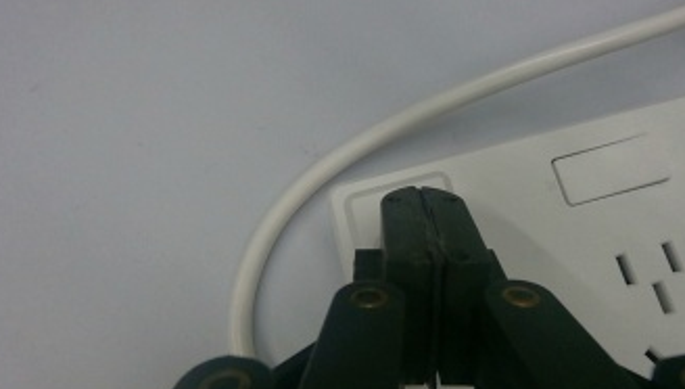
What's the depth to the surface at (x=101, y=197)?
161 millimeters
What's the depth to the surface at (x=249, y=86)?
166 millimeters
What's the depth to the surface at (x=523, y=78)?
132 millimeters
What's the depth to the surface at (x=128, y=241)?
155 millimeters
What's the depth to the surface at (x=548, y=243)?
114 millimeters
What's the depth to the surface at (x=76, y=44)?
180 millimeters
